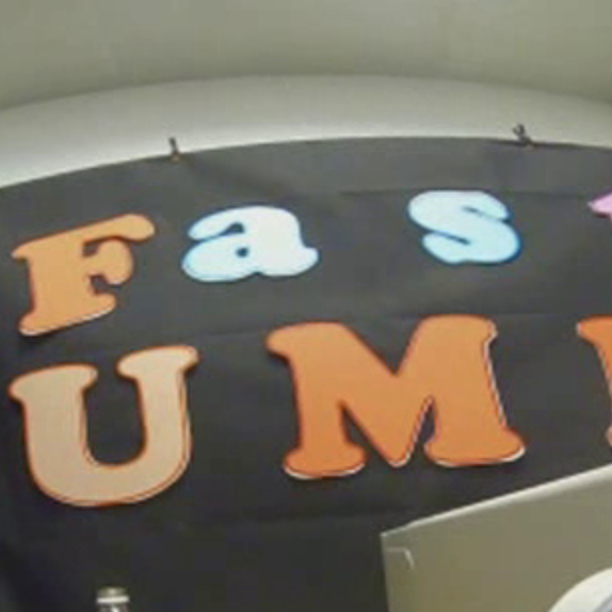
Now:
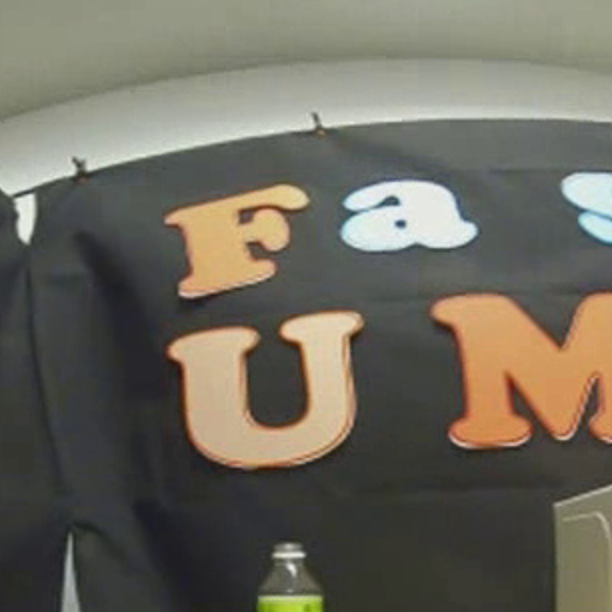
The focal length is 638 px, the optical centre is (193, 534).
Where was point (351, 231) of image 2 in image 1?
[192, 260]
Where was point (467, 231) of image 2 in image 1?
[308, 257]
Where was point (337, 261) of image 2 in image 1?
[177, 292]
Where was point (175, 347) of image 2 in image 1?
[16, 385]
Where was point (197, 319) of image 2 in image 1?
[38, 356]
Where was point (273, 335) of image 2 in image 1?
[110, 371]
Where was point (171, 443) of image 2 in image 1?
[15, 482]
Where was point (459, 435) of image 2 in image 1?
[293, 465]
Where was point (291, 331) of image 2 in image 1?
[128, 366]
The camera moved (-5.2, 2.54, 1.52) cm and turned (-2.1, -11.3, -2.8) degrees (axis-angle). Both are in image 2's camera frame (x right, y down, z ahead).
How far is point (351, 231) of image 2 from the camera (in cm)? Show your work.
In image 1: (192, 260)
Lens distortion: too large to triangulate
Depth by eye ≈ 101.2 cm
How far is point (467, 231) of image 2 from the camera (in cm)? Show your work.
In image 1: (308, 257)
Lens distortion: too large to triangulate
Depth by eye ≈ 91.2 cm
